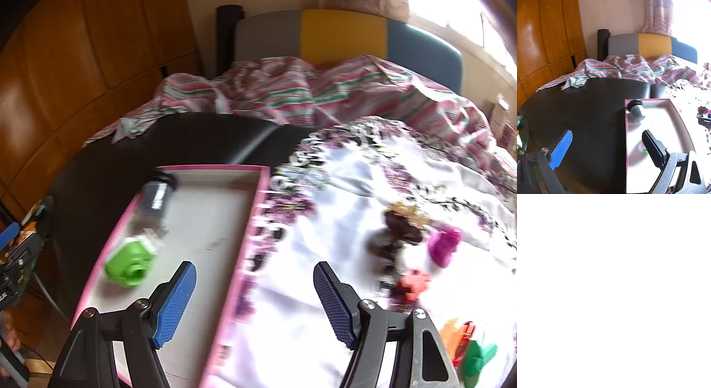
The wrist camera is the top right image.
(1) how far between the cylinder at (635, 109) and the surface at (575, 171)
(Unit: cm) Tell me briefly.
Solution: That's roughly 24.3 centimetres.
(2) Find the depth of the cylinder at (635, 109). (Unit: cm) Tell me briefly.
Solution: Somewhere near 26.9 centimetres.
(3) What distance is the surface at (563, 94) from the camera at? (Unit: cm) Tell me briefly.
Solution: Estimated at 48.4 centimetres.
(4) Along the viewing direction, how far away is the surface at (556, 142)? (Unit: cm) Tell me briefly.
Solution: I'd estimate 7.1 centimetres.
